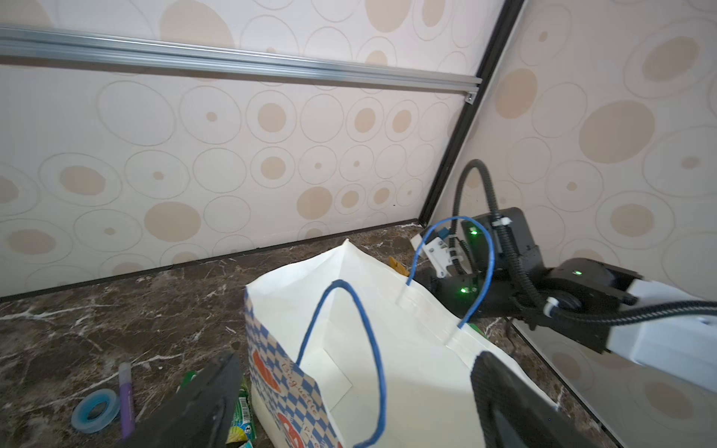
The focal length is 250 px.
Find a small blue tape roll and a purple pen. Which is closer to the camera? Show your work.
Small blue tape roll: pixel (88, 425), depth ≈ 36.2 cm
Purple pen: pixel (125, 367), depth ≈ 42.4 cm
Depths: 36.2 < 42.4
Closer to the camera: small blue tape roll
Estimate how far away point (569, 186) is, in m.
0.549
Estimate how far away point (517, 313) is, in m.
0.296
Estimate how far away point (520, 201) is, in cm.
64.8
